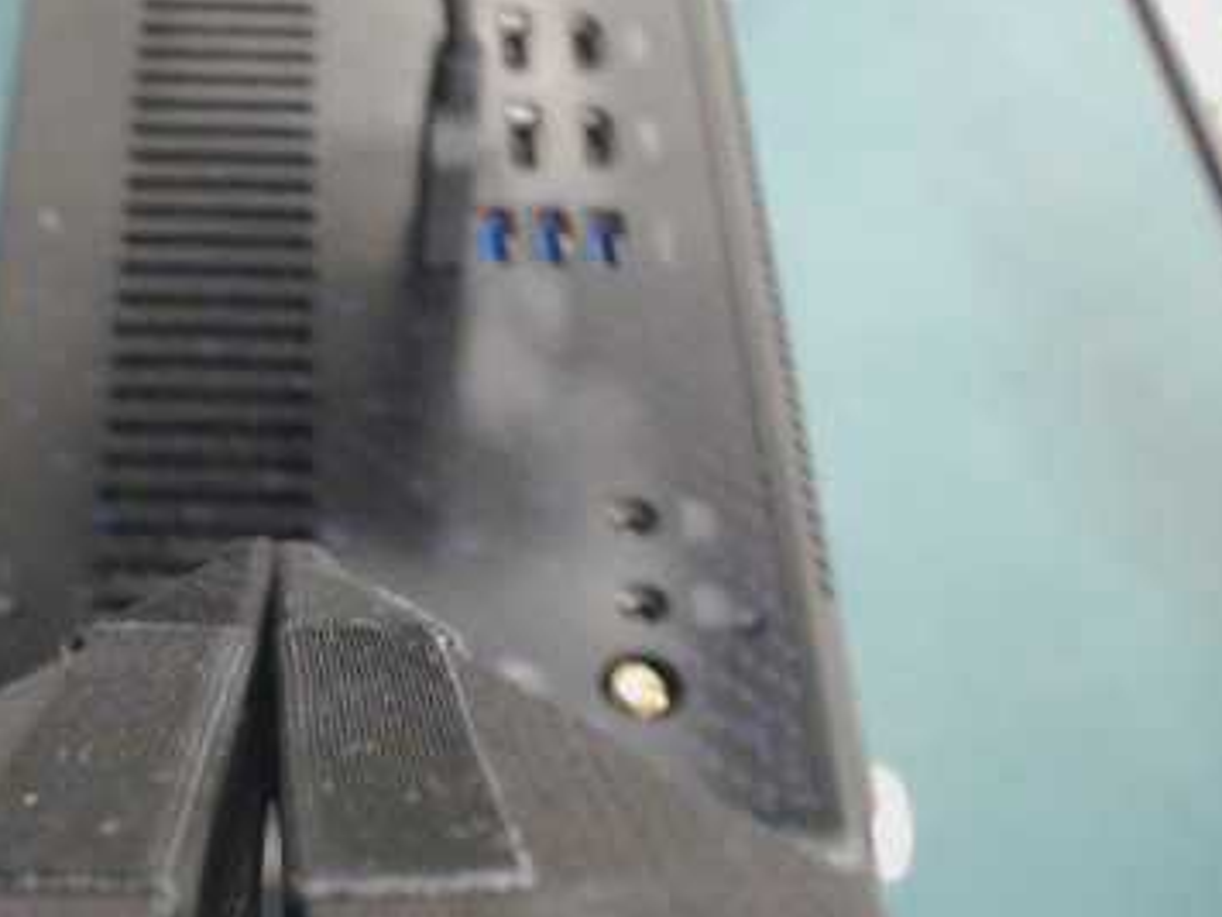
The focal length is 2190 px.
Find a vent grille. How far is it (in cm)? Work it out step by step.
Position in the image: (211, 331)
Endpoints: (122, 237), (314, 249)
Size in the image = sqrt((314 - 122)^2 + (249 - 237)^2) = 192 px
Real size: about 3.0 cm
Distance = focal length * real size / size in the image = 2190 * 3.0 / 192 = 34.2 cm
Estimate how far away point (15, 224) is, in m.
0.34
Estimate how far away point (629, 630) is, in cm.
29.2
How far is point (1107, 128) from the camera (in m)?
0.68
